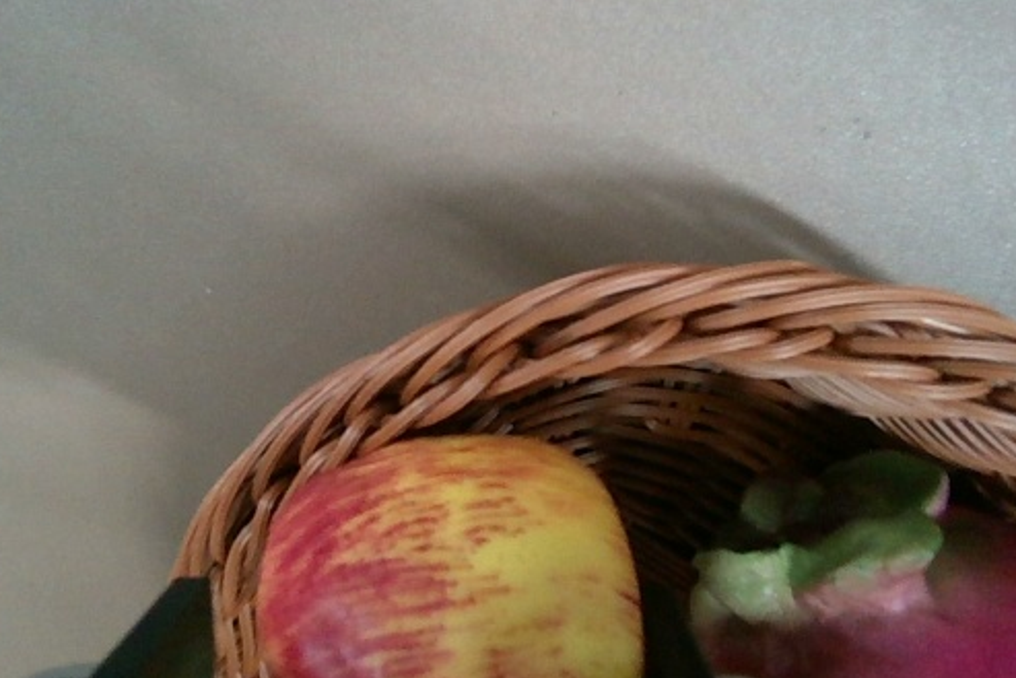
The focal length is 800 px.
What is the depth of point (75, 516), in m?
0.249
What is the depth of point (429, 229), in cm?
20.2
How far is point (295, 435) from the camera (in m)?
0.153
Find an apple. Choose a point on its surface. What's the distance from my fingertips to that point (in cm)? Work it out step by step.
Where the fingertips would meet: at (420, 638), depth ≈ 16.4 cm
Apple: at (450, 637), depth ≈ 10.7 cm
Forward = object depth − fingertip depth = 10.7 − 16.4 = -5.7 cm
Right of the fingertips ≈ 0.8 cm
Down from the fingertips ≈ -2.2 cm
Total distance = √(forward² + right² + down²) = √((-5.7)² + 0.8² + (-2.2)²) = 6.2 cm
